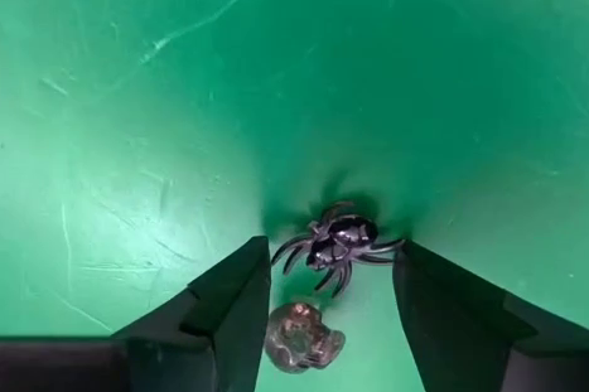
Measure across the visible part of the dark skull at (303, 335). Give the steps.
True size ≈ 1.8 cm
Edges: (275, 365), (321, 316)
Size in the image = sqrt((321 - 275)^2 + (365 - 316)^2) = 67 px
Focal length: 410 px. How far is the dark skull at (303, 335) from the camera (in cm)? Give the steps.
Distance = focal length * true size / size in the image = 410 * 1.8 / 67 = 11.0 cm
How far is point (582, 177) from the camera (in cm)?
8.3
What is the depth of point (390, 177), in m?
0.094
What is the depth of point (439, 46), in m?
0.076
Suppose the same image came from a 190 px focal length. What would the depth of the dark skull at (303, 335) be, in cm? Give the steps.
Distance = focal length * true size / size in the image = 190 * 1.8 / 67 = 5.1 cm
